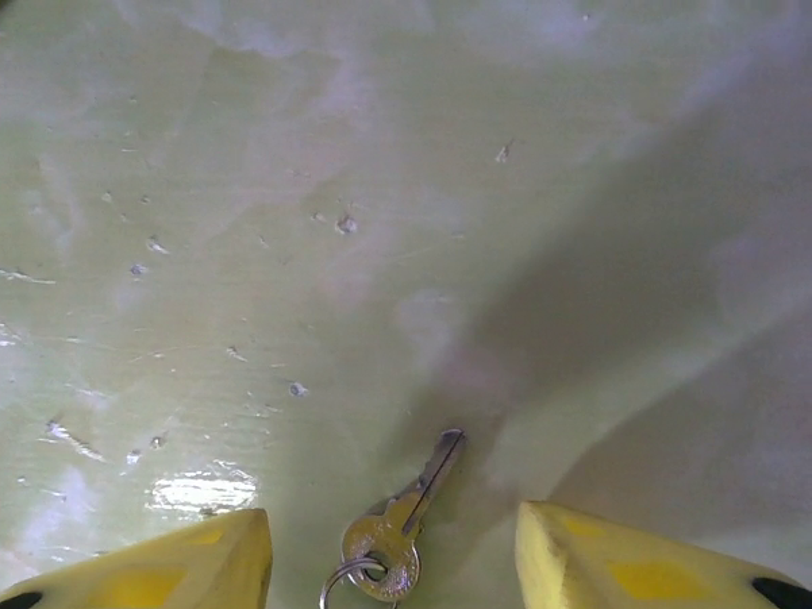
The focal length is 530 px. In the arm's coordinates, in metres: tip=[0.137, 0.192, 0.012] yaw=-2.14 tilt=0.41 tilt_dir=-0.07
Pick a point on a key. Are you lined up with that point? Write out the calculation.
Key: at (414, 507)
Where the gripper would land: (396, 523)
Offset right in the picture ≈ 0.003 m
Offset up in the picture ≈ 0.003 m
Picture right, in the arm's axes = (cos(yaw), sin(yaw)) = (cos(-2.14), sin(-2.14)) = (-0.539, -0.842)
Picture up, in the arm's axes = (-sin(yaw), cos(yaw)) = (0.842, -0.539)
Move = offset right * picture right + offset up * picture up = 0.003 * (-0.539, -0.842) + 0.003 * (0.842, -0.539) = (0.001, -0.004) m
New position = tip + move = (0.137, 0.192) + (0.001, -0.004) = (0.138, 0.188) m
Distance to move = sqrt(0.001^2 + (-0.004)^2) = 0.004 m
Lined up (within 0.02 m)? 0.004 < 0.02, so yes
